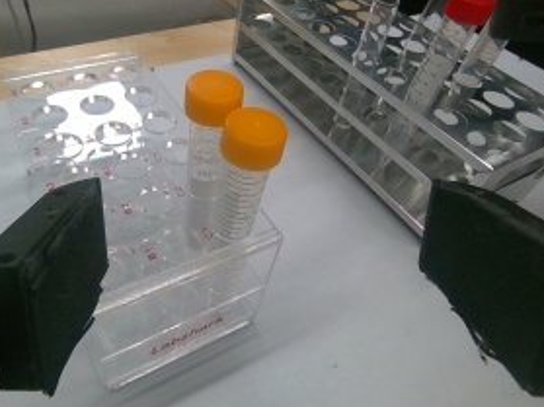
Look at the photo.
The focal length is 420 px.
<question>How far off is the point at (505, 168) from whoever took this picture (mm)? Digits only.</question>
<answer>237</answer>
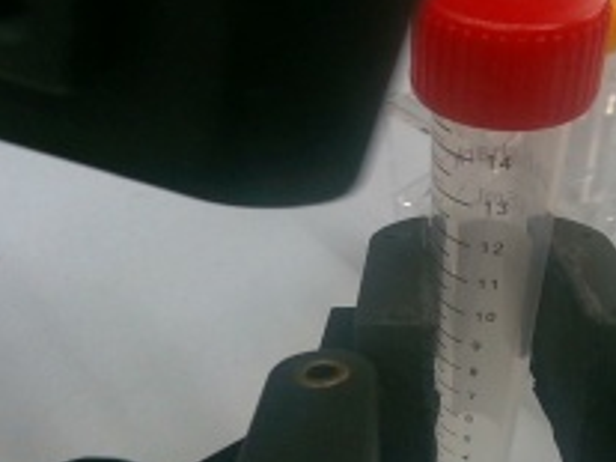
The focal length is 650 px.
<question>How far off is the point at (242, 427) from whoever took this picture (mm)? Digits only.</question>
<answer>218</answer>
